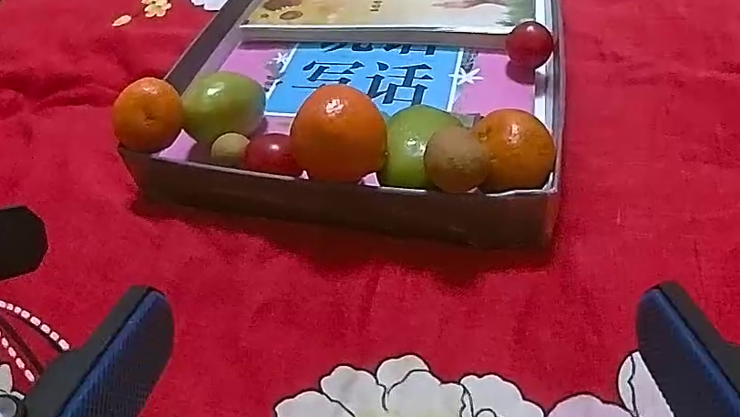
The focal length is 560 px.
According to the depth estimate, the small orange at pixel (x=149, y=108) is 0.261 m from the camera.
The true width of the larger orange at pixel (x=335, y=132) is 0.041 m.
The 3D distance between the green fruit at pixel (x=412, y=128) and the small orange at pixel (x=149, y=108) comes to 0.133 m.
